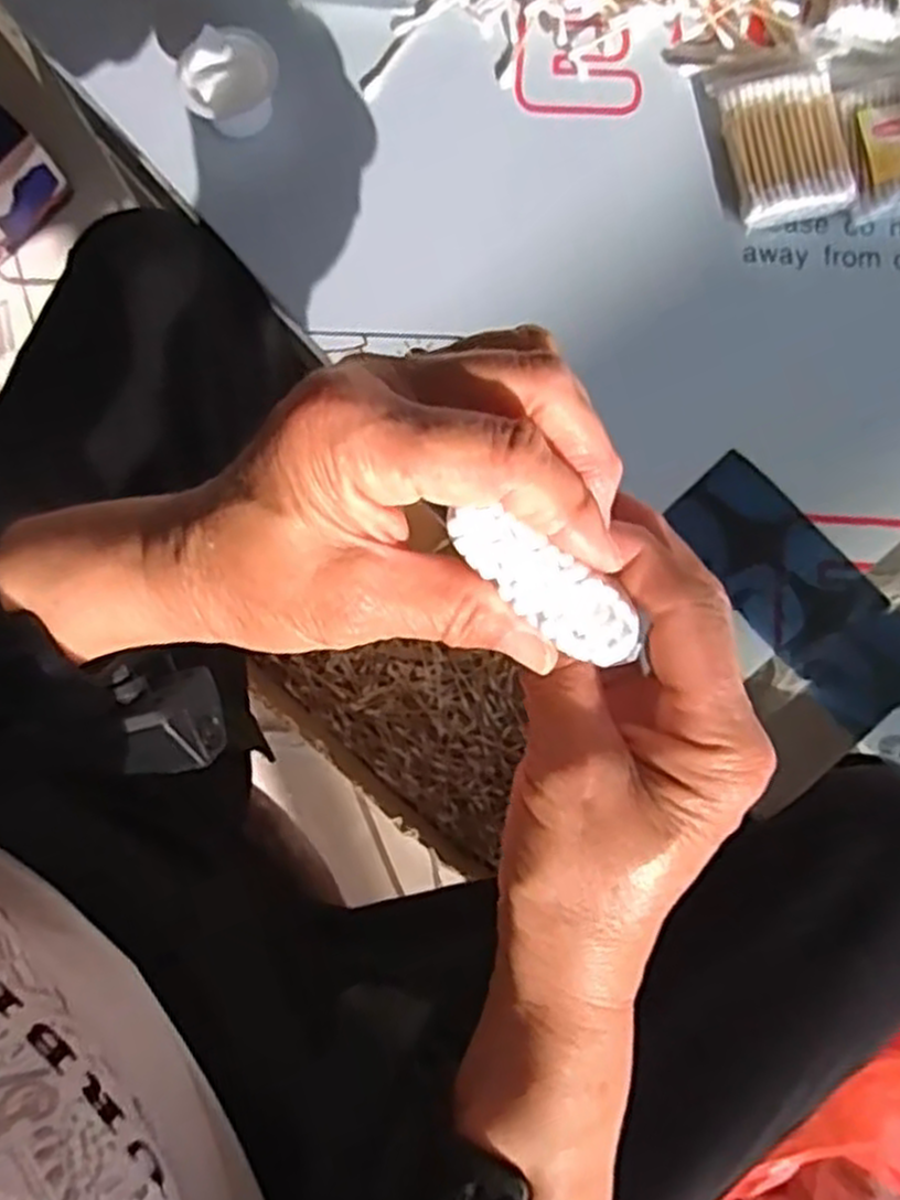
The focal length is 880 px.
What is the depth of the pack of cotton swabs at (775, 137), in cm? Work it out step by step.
Endpoints: (766, 72), (797, 222)
Actual size ≈ 8.1 cm
Size in pixels = √((797 − 766)² + (222 − 72)²) = 153 px
Distance = focal length × actual size ÷ size in pixels = 880 × 8.1 ÷ 153 = 46.6 cm
